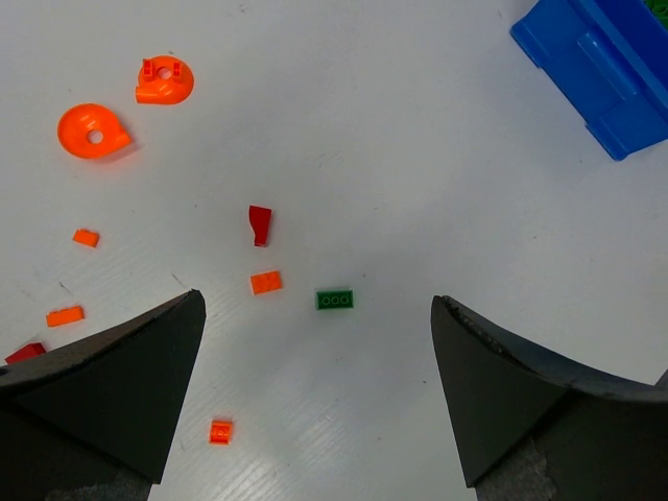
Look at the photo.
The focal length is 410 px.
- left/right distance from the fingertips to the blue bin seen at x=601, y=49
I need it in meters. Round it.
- 0.25 meters to the right.
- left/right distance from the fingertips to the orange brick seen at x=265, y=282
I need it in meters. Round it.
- 0.05 meters to the left.
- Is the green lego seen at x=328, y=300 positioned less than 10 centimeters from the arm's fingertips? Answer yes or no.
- No.
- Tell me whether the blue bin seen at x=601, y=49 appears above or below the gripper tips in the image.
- Above.
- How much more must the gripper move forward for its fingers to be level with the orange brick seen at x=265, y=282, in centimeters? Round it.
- 12 centimeters.
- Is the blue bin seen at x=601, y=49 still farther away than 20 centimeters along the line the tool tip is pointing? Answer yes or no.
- Yes.
